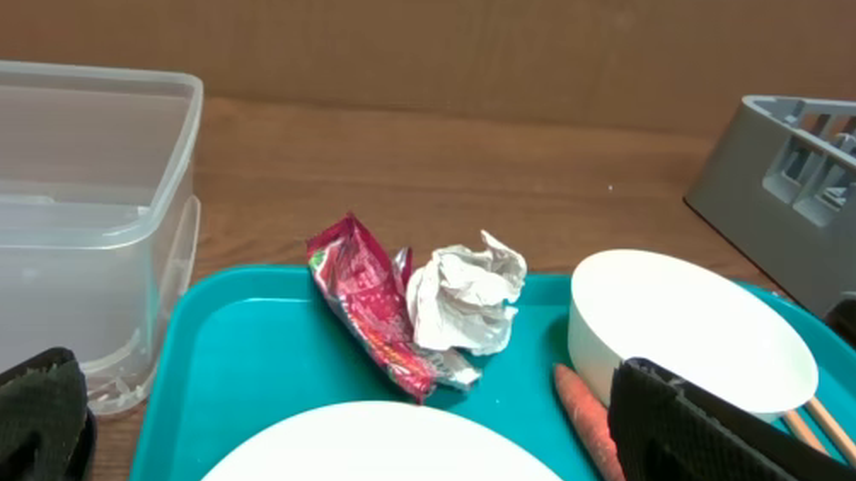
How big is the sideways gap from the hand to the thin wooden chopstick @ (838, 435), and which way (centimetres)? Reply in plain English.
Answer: The side offset from the fingertips to the thin wooden chopstick @ (838, 435) works out to 25.6 centimetres right.
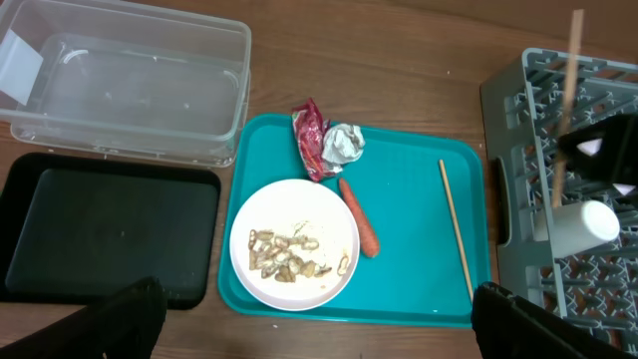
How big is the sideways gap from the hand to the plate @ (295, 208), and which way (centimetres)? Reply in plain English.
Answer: The side offset from the fingertips to the plate @ (295, 208) works out to 3.7 centimetres left.
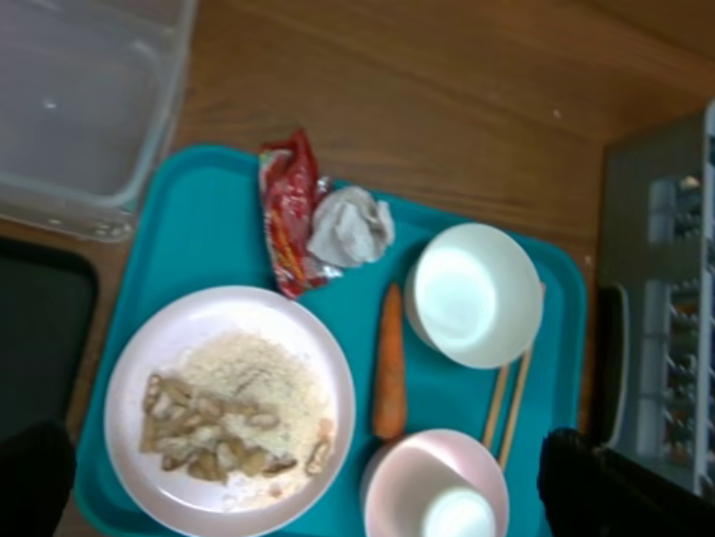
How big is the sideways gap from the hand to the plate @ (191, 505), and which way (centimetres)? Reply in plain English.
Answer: The side offset from the fingertips to the plate @ (191, 505) works out to 8.7 centimetres left.
